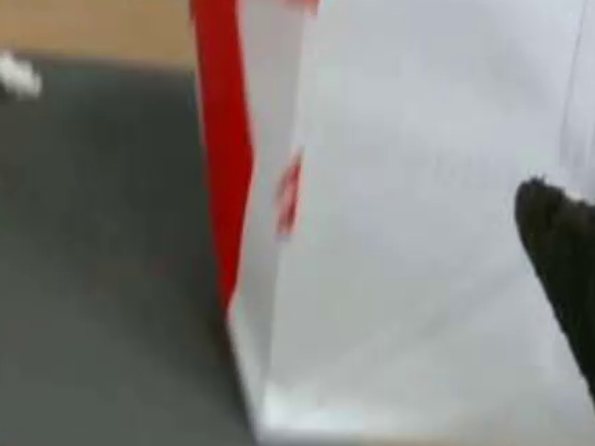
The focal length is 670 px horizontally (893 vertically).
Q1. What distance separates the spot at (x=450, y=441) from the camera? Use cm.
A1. 26.9

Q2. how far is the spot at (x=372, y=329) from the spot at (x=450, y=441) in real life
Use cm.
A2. 4.5

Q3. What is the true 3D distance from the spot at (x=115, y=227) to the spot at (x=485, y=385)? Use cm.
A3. 21.7

